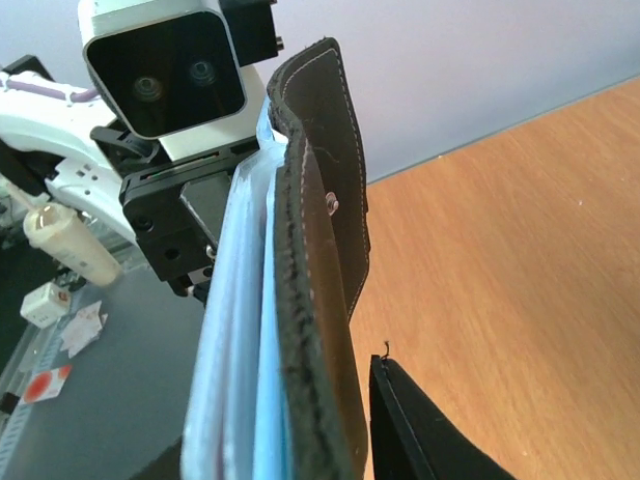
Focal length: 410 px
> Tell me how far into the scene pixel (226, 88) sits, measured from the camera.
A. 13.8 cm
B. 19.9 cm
A
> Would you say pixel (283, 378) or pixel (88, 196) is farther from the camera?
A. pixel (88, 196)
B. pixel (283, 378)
A
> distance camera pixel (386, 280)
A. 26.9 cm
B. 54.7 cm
B
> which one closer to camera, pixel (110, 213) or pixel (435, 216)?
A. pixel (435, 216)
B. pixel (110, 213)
B
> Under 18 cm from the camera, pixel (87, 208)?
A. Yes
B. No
B
